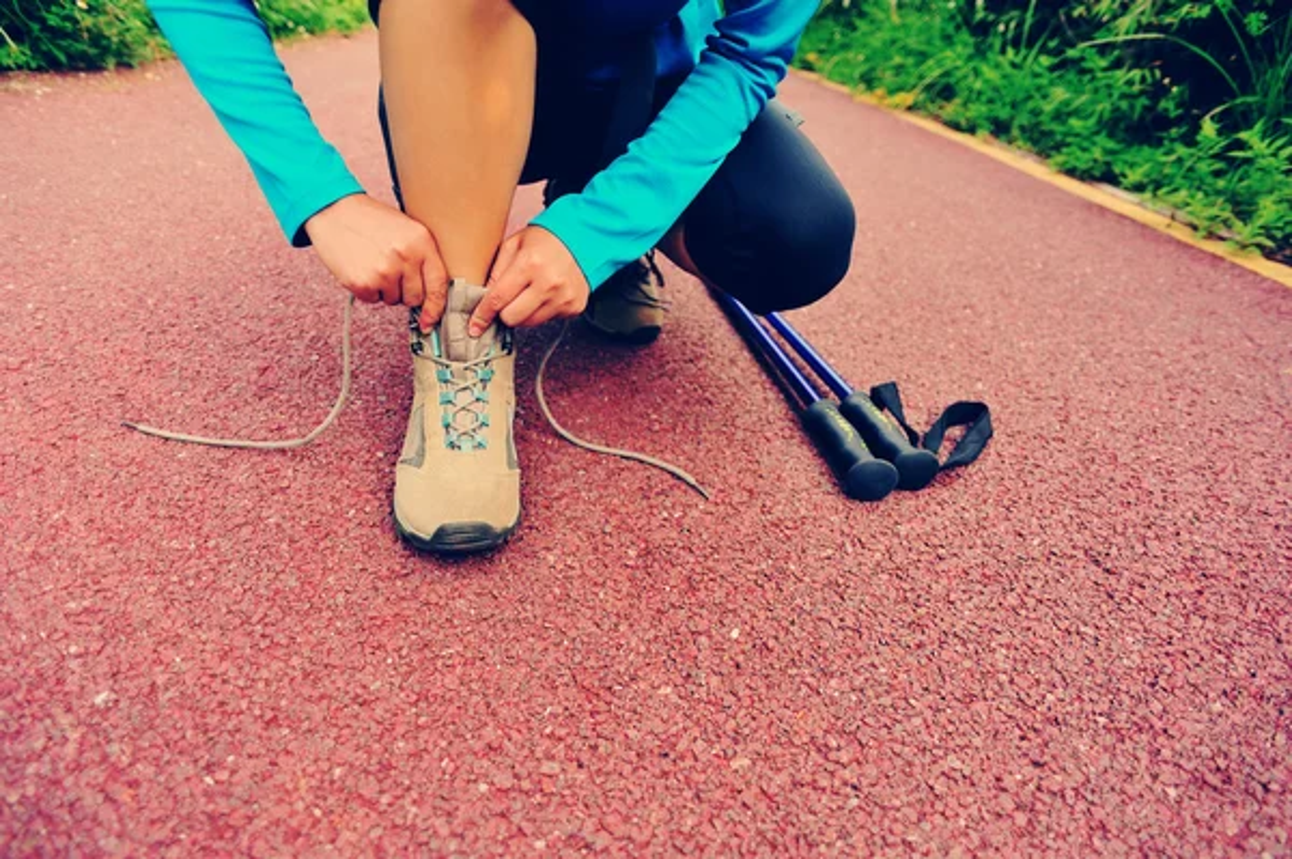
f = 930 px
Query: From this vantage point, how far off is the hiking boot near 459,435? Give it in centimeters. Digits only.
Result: 70.2
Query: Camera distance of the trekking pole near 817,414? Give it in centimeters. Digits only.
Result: 83.5
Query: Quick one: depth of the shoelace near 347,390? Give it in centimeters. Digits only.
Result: 80.0
